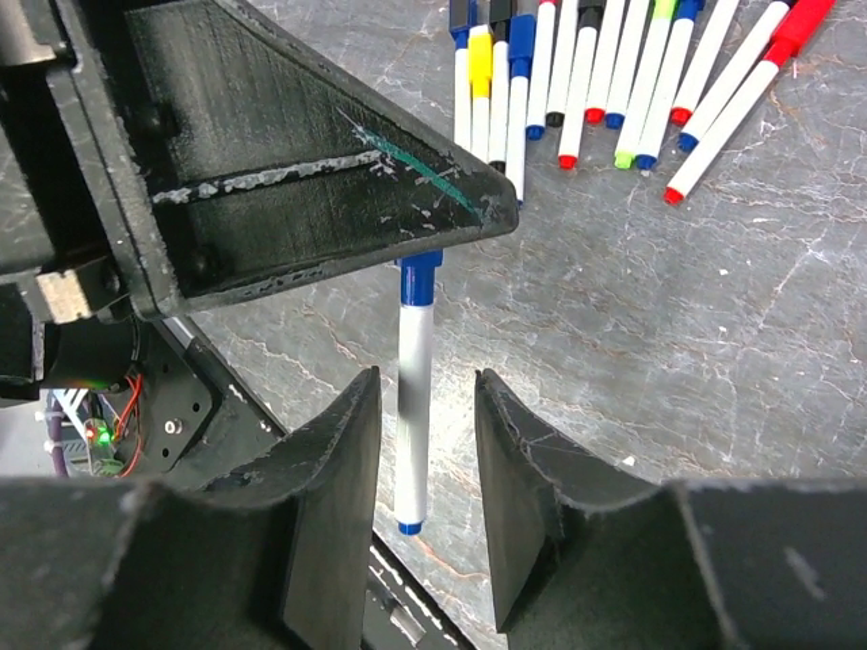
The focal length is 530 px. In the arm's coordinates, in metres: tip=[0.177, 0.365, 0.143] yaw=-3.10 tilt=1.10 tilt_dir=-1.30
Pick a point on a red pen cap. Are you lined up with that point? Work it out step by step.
Red pen cap: pixel (783, 37)
Where the gripper would land if lowered vertically: (426, 386)
Gap right in the image ≈ 0.120 m
Gap up in the image ≈ 0.154 m
Image right, in the arm's axes = (cos(yaw), sin(yaw)) = (cos(-3.10), sin(-3.10)) = (-0.999, -0.042)
Image up, in the arm's axes = (-sin(yaw), cos(yaw)) = (0.042, -0.999)
Move = gap right * image right + gap up * image up = 0.120 * (-0.999, -0.042) + 0.154 * (0.042, -0.999) = (-0.113, -0.159) m
New position = tip + move = (0.177, 0.365) + (-0.113, -0.159) = (0.064, 0.206) m
Length of the move = sqrt((-0.113)^2 + (-0.159)^2) = 0.195 m
Lined up (within 0.02 m)? 0.195 >= 0.02, so no
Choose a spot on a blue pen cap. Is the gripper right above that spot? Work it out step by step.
Blue pen cap: pixel (522, 33)
Where the gripper would land if lowered vertically: (426, 386)
Gap right in the image ≈ 0.005 m
Gap up in the image ≈ 0.190 m
Image right, in the arm's axes = (cos(yaw), sin(yaw)) = (cos(-3.10), sin(-3.10)) = (-0.999, -0.042)
Image up, in the arm's axes = (-sin(yaw), cos(yaw)) = (0.042, -0.999)
Move = gap right * image right + gap up * image up = 0.005 * (-0.999, -0.042) + 0.190 * (0.042, -0.999) = (0.003, -0.190) m
New position = tip + move = (0.177, 0.365) + (0.003, -0.190) = (0.180, 0.175) m
Length of the move = sqrt(0.003^2 + (-0.190)^2) = 0.190 m
Lined up (within 0.02 m)? 0.190 >= 0.02, so no
